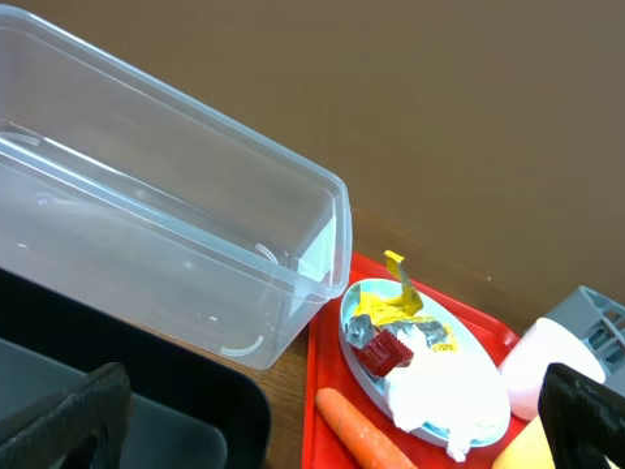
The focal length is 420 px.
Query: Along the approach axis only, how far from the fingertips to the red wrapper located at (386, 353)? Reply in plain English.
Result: Close to 18.1 cm.
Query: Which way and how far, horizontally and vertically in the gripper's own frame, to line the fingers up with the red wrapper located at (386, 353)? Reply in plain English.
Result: Go 3.6 cm right and 15.2 cm down.
